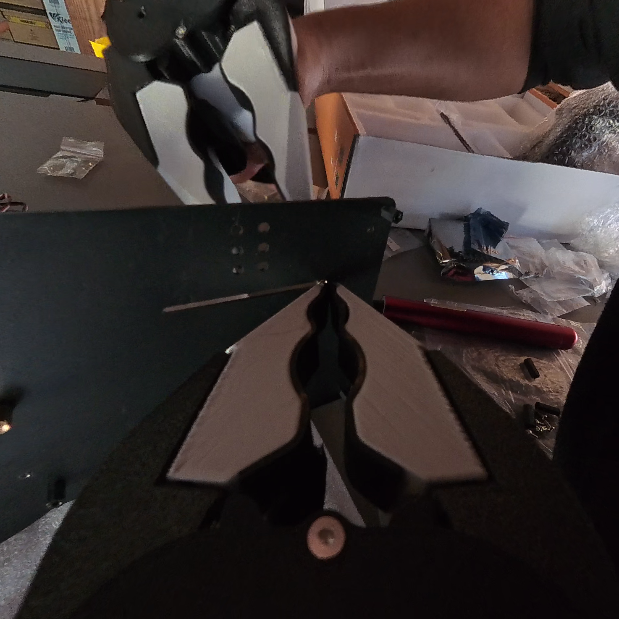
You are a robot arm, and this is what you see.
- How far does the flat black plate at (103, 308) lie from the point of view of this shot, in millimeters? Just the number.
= 117
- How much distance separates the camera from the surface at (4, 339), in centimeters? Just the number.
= 10.8
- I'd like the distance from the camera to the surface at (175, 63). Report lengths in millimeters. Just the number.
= 177
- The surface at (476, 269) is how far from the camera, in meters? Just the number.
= 0.304
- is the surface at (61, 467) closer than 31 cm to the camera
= Yes
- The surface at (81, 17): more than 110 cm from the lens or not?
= Yes
